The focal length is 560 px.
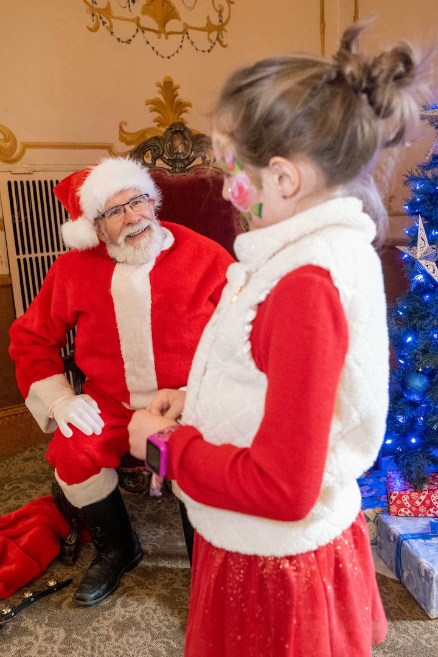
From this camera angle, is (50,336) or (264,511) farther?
(50,336)

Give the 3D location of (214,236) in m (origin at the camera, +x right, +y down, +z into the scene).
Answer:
(-0.02, -0.40, 2.41)

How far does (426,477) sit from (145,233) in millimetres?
1350

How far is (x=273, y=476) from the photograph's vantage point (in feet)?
2.14

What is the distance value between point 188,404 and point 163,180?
1760 millimetres

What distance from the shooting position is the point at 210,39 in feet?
10.7

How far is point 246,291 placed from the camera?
2.53 ft

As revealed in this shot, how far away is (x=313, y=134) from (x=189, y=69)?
2.84 meters

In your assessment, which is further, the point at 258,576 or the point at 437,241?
the point at 437,241

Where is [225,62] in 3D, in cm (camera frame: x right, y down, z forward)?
(4, -160, 335)

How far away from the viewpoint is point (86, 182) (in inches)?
80.0

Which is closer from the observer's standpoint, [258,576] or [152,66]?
[258,576]

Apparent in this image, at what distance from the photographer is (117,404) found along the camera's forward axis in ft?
6.76

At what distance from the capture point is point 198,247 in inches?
82.0

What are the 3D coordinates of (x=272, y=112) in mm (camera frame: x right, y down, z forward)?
(66, -270, 697)

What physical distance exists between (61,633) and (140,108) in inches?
102

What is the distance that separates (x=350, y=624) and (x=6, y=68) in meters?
2.84

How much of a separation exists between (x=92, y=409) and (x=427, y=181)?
1.39m

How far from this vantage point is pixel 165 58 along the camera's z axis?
10.3ft

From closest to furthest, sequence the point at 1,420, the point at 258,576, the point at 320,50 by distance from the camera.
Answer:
the point at 258,576 < the point at 1,420 < the point at 320,50

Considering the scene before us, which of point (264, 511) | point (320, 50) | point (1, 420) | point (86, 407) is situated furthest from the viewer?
point (320, 50)

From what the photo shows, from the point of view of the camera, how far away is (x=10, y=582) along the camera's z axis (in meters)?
1.96

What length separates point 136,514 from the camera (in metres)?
2.48
